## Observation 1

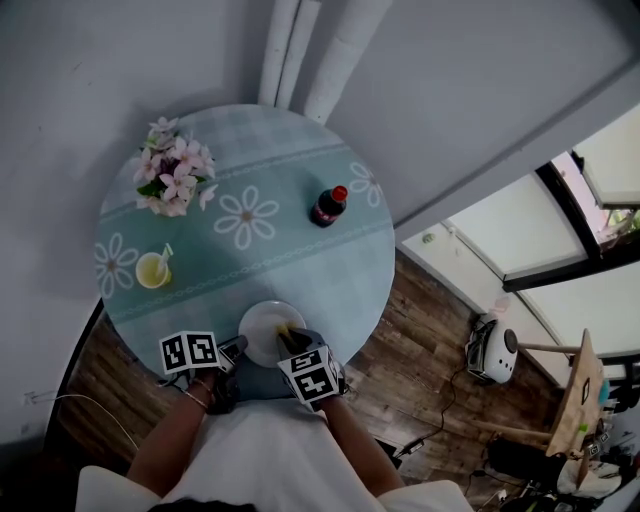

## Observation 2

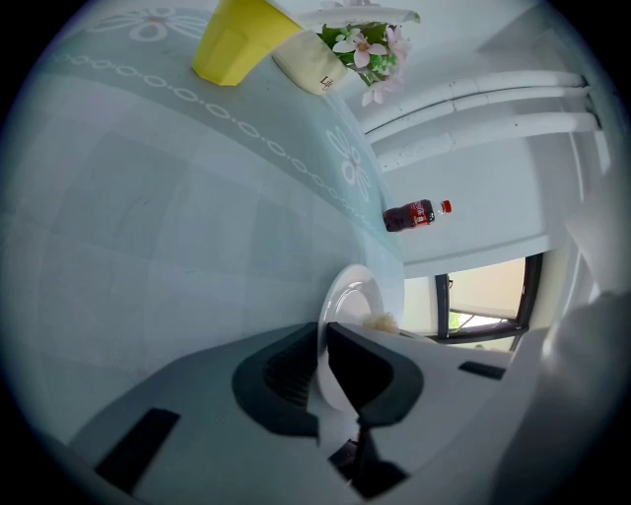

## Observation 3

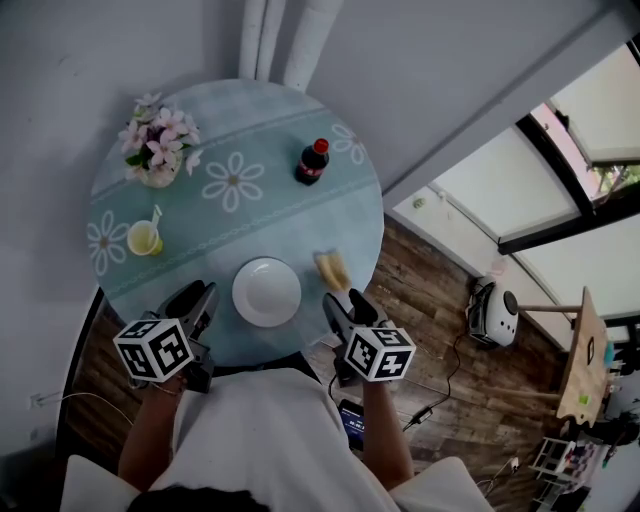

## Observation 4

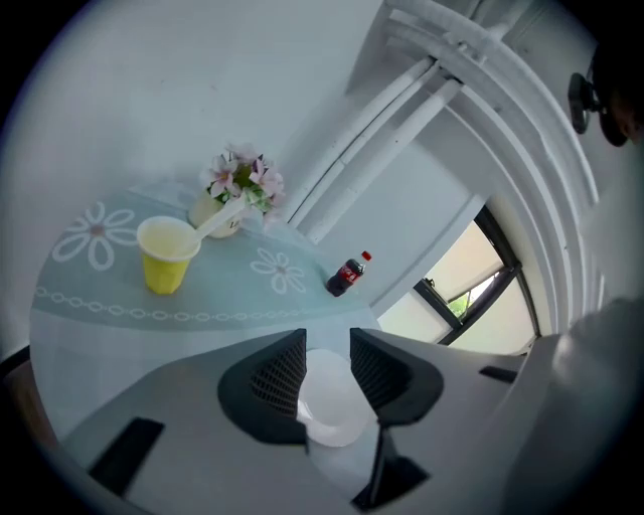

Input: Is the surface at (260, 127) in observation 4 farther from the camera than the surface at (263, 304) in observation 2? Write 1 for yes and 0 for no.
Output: 1
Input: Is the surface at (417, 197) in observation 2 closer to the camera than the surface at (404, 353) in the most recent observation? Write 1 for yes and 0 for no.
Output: 0
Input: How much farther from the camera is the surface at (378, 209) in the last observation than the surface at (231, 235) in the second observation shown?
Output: 741 mm
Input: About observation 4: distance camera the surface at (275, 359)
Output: 63 mm
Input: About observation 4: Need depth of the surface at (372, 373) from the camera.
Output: 71 mm
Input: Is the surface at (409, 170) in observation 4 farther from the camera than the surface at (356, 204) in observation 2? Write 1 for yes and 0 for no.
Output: 1
